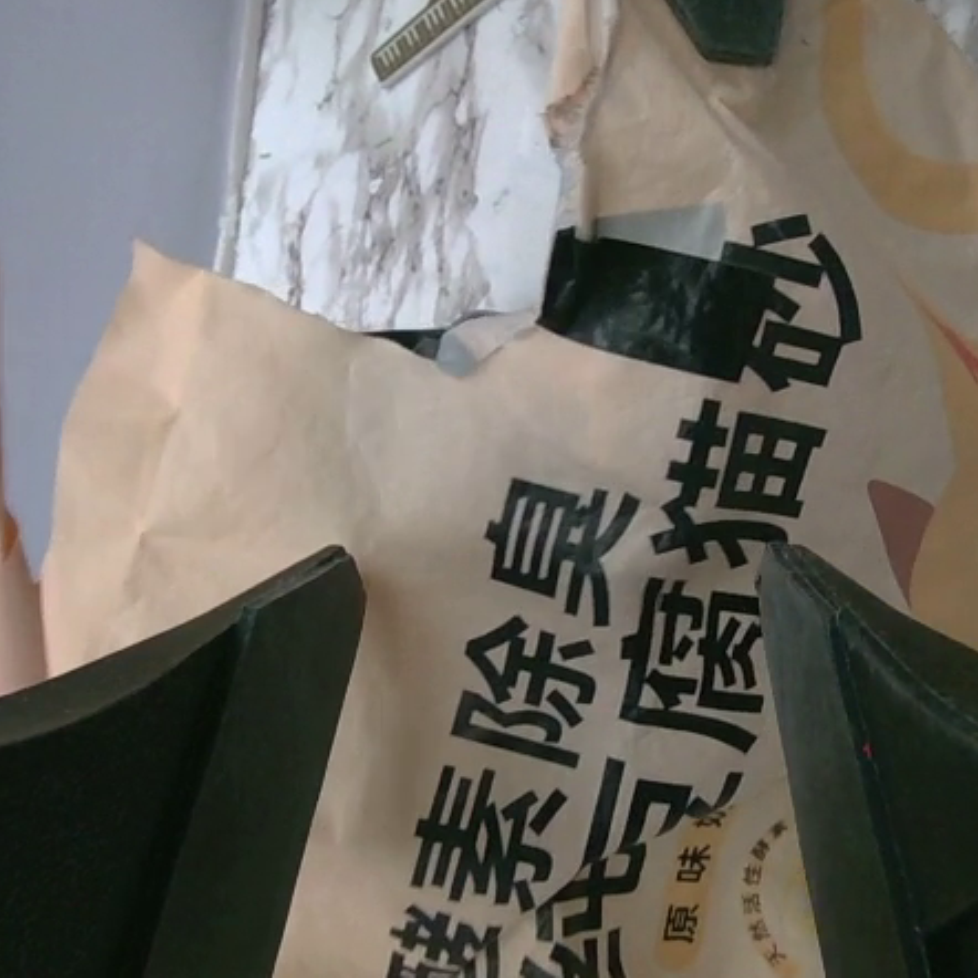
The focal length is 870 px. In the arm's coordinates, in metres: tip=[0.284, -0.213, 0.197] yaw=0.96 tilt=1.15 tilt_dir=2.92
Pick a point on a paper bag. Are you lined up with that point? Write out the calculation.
Paper bag: at (830, 330)
Going straight down, the gripper lands at: (559, 566)
Error right in the image ≈ 0.039 m
Error up in the image ≈ 0.041 m
Image right, in the arm's axes = (cos(yaw), sin(yaw)) = (cos(0.96), sin(0.96)) = (0.574, 0.819)
Image up, in the arm's axes = (-sin(yaw), cos(yaw)) = (-0.819, 0.574)
Move = error right × image right + error up × image up = 0.039 × (0.574, 0.819) + 0.041 × (-0.819, 0.574) = (-0.011, 0.055) m
Target = tip + move = (0.284, -0.213) + (-0.011, 0.055) = (0.273, -0.158) m
Distance to move = √((-0.011)² + 0.055²) = 0.056 m
Lined up (within 0.02 m)? 0.056 ≥ 0.02, so no
